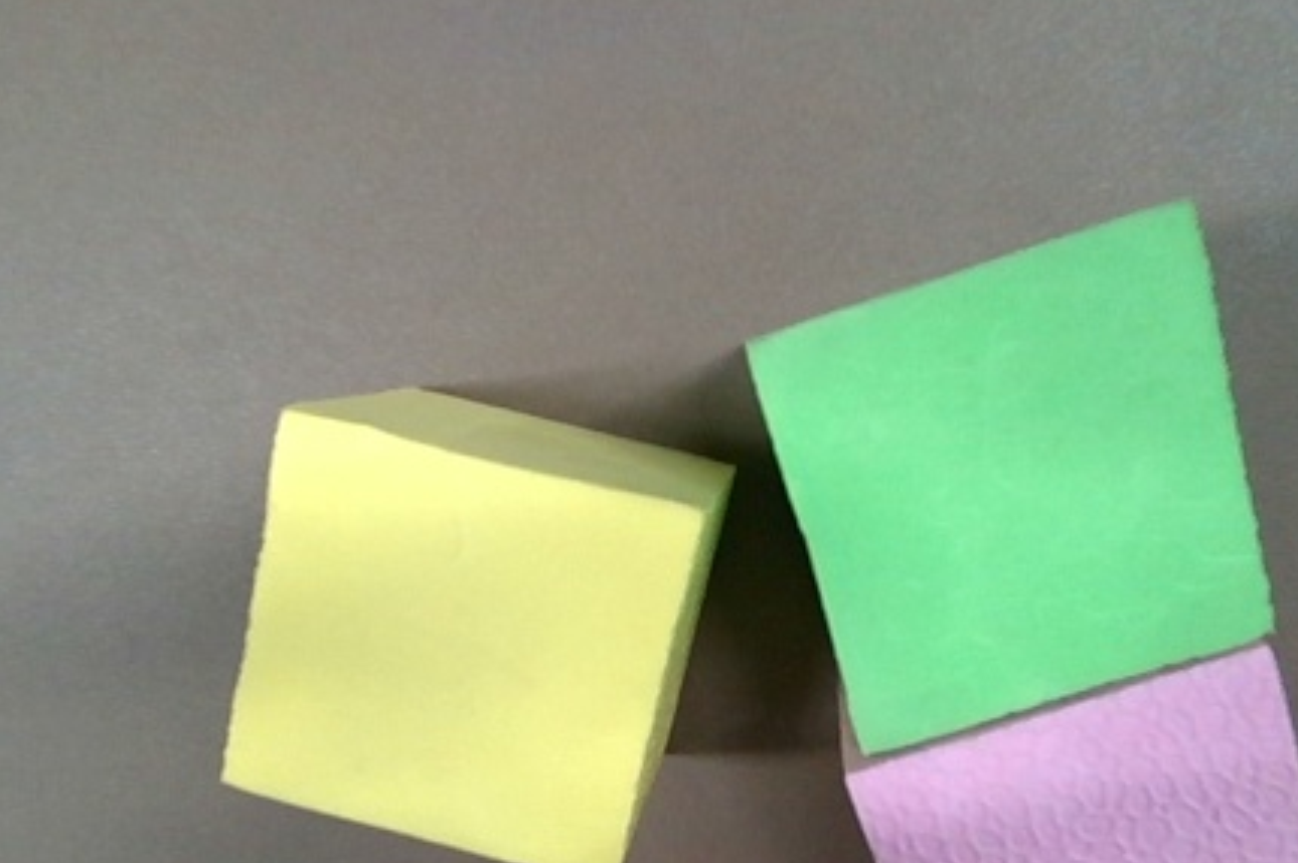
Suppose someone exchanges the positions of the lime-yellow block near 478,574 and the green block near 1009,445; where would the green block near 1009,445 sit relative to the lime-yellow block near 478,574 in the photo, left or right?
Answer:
left
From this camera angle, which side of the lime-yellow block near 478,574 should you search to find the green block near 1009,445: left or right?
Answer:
right
